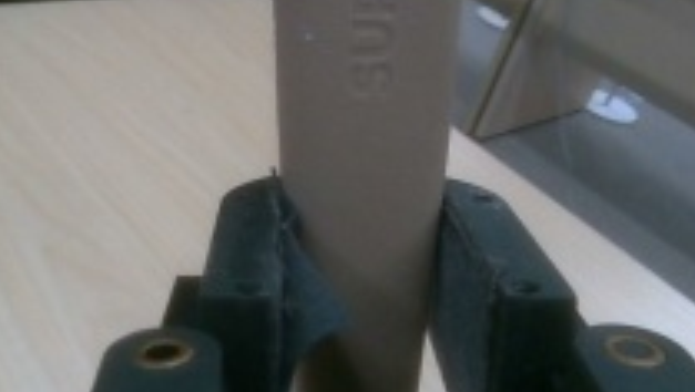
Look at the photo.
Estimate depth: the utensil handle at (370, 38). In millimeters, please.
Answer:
86
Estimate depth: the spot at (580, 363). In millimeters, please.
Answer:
73
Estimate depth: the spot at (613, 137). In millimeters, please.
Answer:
2039
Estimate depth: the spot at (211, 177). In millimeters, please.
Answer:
453
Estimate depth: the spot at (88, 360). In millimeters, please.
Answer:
324
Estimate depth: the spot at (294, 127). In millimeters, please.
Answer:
91
